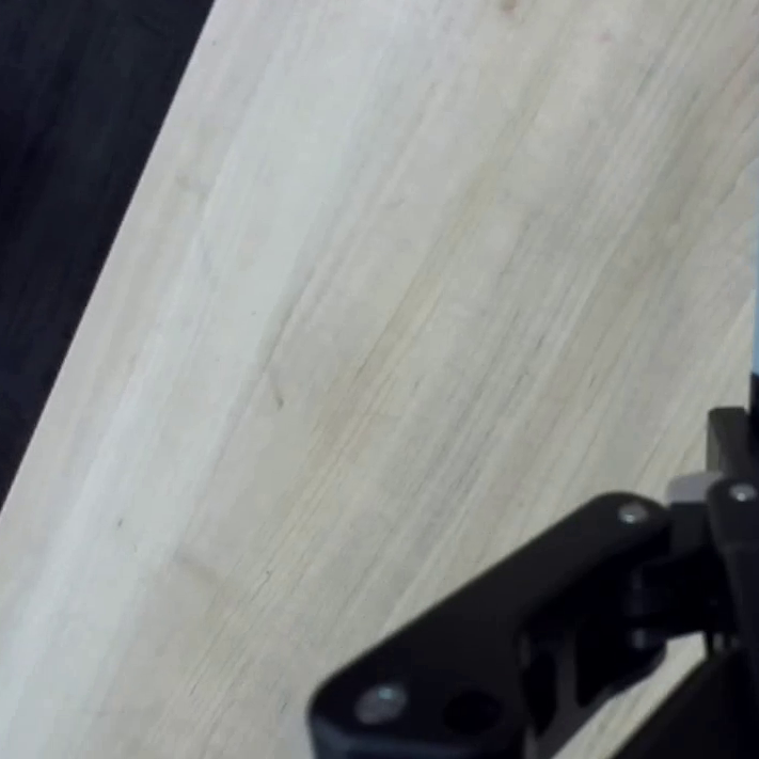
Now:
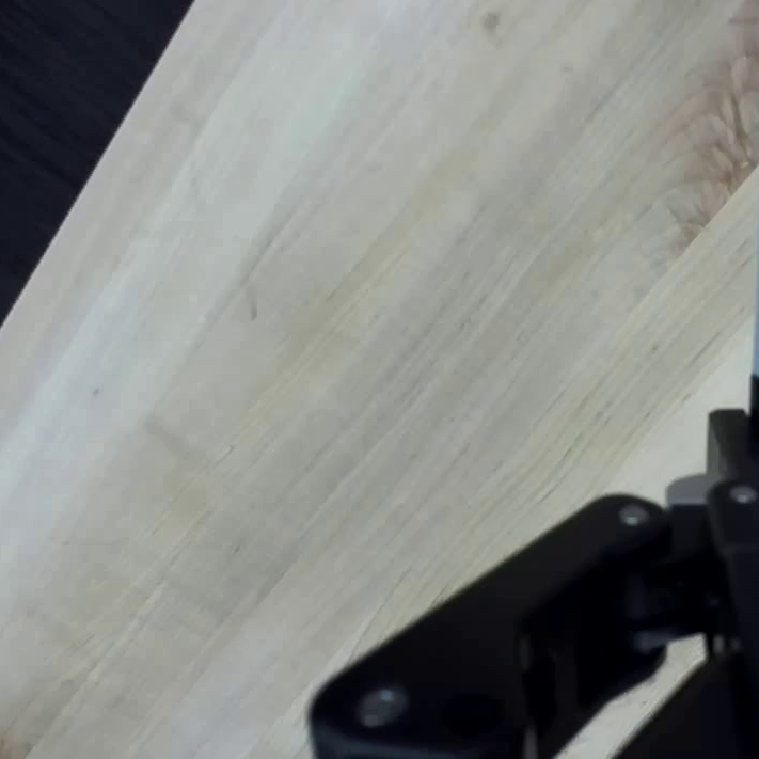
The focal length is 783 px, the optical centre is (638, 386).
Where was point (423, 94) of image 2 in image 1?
[441, 103]
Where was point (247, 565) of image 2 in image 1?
hidden
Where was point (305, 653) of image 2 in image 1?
out of view
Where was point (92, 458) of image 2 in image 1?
[121, 605]
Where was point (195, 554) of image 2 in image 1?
[239, 718]
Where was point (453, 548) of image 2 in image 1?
hidden
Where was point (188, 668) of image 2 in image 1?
out of view
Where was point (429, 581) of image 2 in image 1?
hidden
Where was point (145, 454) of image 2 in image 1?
[176, 593]
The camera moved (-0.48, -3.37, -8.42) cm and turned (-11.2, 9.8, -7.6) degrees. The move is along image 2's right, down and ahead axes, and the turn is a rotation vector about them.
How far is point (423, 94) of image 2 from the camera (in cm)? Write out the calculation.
In image 1: (441, 103)
Lens distortion: small
With the camera's turn undone = (441, 103) rotated by (11.2, -9.8, 7.6) degrees = (319, -149)
Parallax in y = -149 - 94 = -243 px
Pixels from centre = -149 - 386 = -535 px
Depth = (focal length * move down - pixels from centre * move ahead) / parallax = (783 * (-3.37) - (-535) * (-8.42)) / (-243) = (-2638.71 - 4504.7) / (-243) = -7143.41 / (-243) = 29.4 cm
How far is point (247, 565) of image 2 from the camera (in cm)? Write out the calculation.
In image 1: hidden, so can't triangulate
Estimated depth: about 36.3 cm
